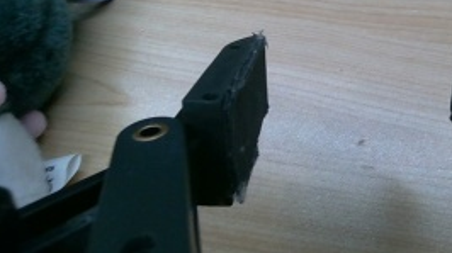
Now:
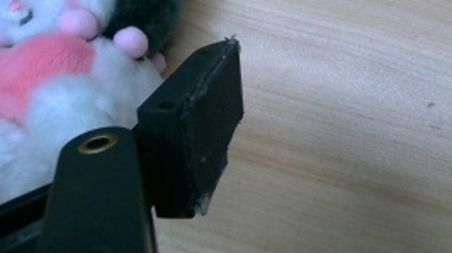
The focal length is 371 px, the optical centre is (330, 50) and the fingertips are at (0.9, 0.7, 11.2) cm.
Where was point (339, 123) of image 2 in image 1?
[258, 173]
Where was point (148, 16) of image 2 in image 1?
[11, 62]
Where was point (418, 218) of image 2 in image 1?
out of view
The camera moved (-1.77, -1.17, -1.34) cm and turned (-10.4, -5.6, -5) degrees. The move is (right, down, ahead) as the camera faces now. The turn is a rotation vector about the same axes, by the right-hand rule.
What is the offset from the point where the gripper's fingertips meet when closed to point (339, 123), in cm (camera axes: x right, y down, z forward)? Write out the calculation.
Match in image 1: (258, 173)
Lens distortion: small
Corrected for the turn = (258, 173) rotated by (10.4, 5.6, 5) degrees = (290, 96)
Parallax in x = 290 - 339 = -49 px
Pixels from centre = 290 - 330 = -40 px
Depth = (focal length × move right - pixels from centre × move ahead) / parallax = (371 × (-1.77) - (-40) × (-1.34)) / (-49) = (-656.67 - 53.6) / (-49) = -710.27 / (-49) = 14.5 cm
Right of the camera = (x - centre x) × depth / focal length = (339 - 330) × 14.5 / 371 = 0.4 cm
Down from the camera = (y - centre y) × depth / focal length = (123 - 50) × 14.5 / 371 = 2.9 cm
Offset = (right, down, depth) - fingertips = (0.4, 2.9, 14.5) - (0.9, 0.7, 11.2) = (-0.5, 2.2, 3.3) cm
Would closing now pinch that exact spot? no
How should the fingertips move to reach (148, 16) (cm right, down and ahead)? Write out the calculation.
Match in image 1: (11, 62)
Lens distortion: small
Corrected for the turn = (11, 62) rotated by (10.4, 5.6, 5) degrees = (68, -29)
Parallax in x = 68 - 148 = -80 px
Pixels from centre = 68 - 330 = -262 px
Depth = (focal length × move right - pixels from centre × move ahead) / parallax = (371 × (-1.77) - (-262) × (-1.34)) / (-80) = (-656.67 - 351.08) / (-80) = -1007.75 / (-80) = 12.6 cm
Right of the camera = (x - centre x) × depth / focal length = (148 - 330) × 12.6 / 371 = -6.2 cm
Down from the camera = (y - centre y) × depth / focal length = (16 - 50) × 12.6 / 371 = -1.2 cm
Offset = (right, down, depth) - fingertips = (-6.2, -1.2, 12.6) - (0.9, 0.7, 11.2) = (-7.1, -1.9, 1.4) cm
Would closing now pinch that exact spot? no
